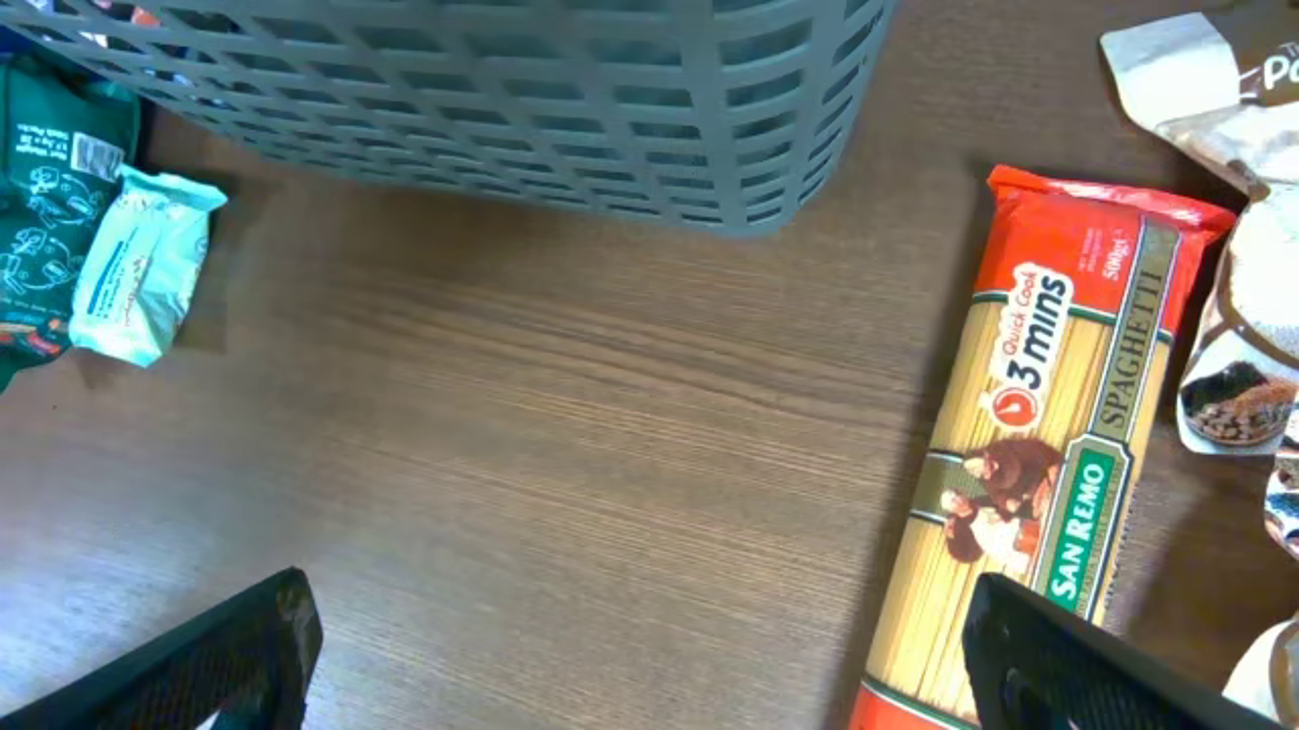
Would the spaghetti pack located at (1030, 469) get closer to the centre if the camera's view shifted left? no
Suppose the packet located at (147, 254) and the spaghetti pack located at (1030, 469) switched positions. On which side of the spaghetti pack located at (1030, 469) would the packet located at (147, 254) then be, left or right? right
Moving the spaghetti pack located at (1030, 469) and the packet located at (147, 254) only sideways so that one eclipses the other as seen from the camera, which gets eclipsed, the packet located at (147, 254) or the spaghetti pack located at (1030, 469)? the packet
Dragging both straight at the camera, does the packet located at (147, 254) reach it before the spaghetti pack located at (1030, 469)? no
